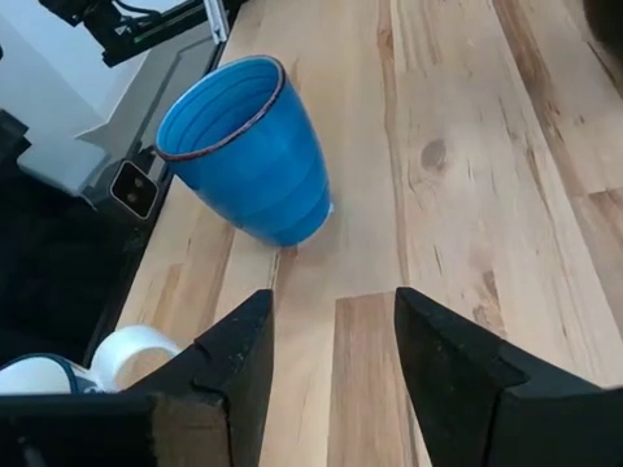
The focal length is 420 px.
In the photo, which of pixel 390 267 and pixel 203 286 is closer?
pixel 390 267

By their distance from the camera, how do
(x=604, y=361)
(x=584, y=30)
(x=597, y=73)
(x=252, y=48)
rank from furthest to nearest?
1. (x=252, y=48)
2. (x=584, y=30)
3. (x=597, y=73)
4. (x=604, y=361)

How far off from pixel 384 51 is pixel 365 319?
275 millimetres

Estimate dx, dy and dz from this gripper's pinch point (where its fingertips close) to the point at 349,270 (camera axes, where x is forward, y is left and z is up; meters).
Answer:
(0.154, -0.017, -0.004)

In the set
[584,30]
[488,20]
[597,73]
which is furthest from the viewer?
[488,20]

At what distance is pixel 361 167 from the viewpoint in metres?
0.316

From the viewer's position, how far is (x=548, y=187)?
24.2 centimetres

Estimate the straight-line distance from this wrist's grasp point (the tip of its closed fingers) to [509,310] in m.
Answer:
0.137

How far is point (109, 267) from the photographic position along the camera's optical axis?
0.369 m

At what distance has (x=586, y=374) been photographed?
18.1cm

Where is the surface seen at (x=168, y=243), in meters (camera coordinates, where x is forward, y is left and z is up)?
(0.360, 0.124, -0.008)

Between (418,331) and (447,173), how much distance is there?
210 millimetres

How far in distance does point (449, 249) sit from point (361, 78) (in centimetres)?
21.1

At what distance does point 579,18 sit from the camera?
1.035 feet

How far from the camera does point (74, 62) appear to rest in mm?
2781

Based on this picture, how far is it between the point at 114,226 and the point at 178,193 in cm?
6.7

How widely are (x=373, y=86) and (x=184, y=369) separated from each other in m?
0.351

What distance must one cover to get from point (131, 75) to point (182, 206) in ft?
10.311

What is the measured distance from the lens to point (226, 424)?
0.059 m

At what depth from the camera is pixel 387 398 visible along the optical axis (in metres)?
0.208

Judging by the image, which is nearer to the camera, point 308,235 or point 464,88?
point 308,235

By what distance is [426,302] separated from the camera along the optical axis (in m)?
0.097

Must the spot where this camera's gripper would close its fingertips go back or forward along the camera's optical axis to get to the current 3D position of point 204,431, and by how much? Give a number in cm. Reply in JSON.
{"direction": "back", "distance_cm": 6.0}

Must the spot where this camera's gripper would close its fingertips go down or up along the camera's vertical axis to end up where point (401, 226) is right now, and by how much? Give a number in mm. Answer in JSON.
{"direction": "up", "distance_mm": 24}

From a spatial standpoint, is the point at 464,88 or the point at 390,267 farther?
the point at 464,88

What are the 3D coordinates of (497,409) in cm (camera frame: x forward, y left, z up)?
(6.2, -2.7, -2.6)

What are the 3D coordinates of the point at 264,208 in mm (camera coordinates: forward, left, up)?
(254, 29, 15)
